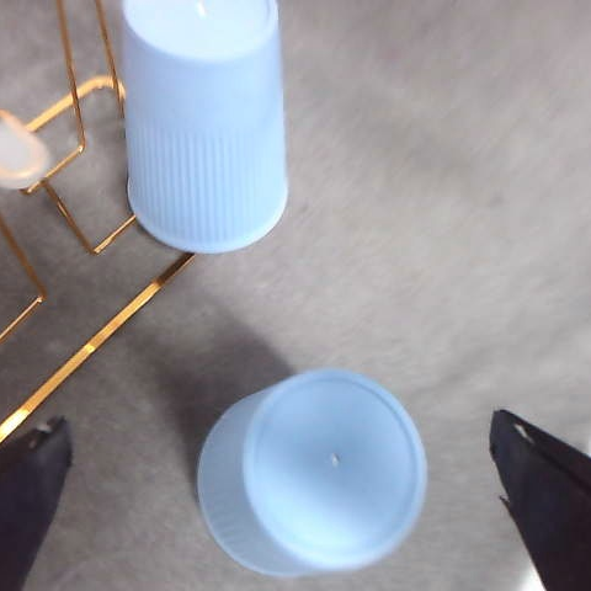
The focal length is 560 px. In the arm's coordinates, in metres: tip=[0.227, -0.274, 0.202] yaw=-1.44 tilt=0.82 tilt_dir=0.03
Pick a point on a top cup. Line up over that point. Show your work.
Top cup: pixel (201, 58)
Going straight down, the gripper lands at: (269, 466)
Error right in the picture: about -0.027 m
Error up in the picture: about 0.140 m
Picture right, in the arm's axes = (cos(yaw), sin(yaw)) = (cos(-1.44), sin(-1.44)) = (0.130, -0.991)
Picture up, in the arm's axes = (-sin(yaw), cos(yaw)) = (0.991, 0.130)
Move = error right * picture right + error up * picture up = -0.027 * (0.130, -0.991) + 0.140 * (0.991, 0.130) = (0.135, 0.045) m
Target = tip + move = (0.227, -0.274) + (0.135, 0.045) = (0.362, -0.229) m
Distance to move = sqrt(0.135^2 + 0.045^2) = 0.142 m
Lined up to begin with (within 0.02 m)? 0.142 >= 0.02, so no
